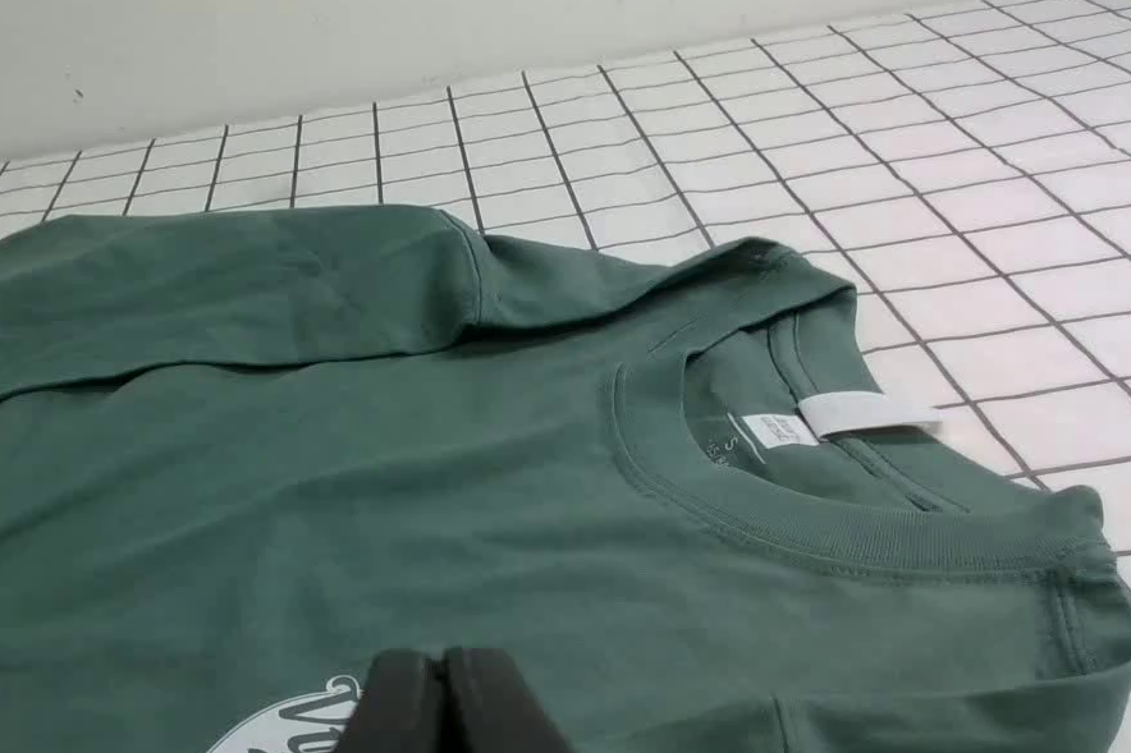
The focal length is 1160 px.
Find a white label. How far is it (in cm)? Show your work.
Position in the image: (843, 411)
Edge pixels: (803, 417), (918, 404)
Apparent size = √((918 − 803)² + (417 − 404)²) = 116 px
Actual size ≈ 3.7 cm
Distance = focal length × actual size / apparent size = 1160 × 3.7 / 116 = 37.0 cm
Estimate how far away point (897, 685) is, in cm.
29.4
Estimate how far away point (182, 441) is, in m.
0.43
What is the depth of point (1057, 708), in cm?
27.3
